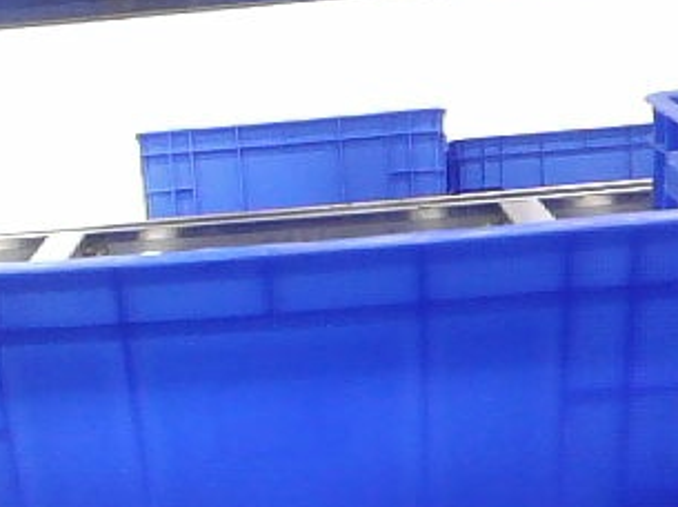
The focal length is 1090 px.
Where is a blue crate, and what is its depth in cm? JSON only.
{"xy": [354, 156], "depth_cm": 154.0}
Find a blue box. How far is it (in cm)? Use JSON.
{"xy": [590, 490], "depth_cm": 53.8}
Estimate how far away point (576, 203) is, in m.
1.153
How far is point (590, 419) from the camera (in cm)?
52.3
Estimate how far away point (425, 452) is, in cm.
53.2
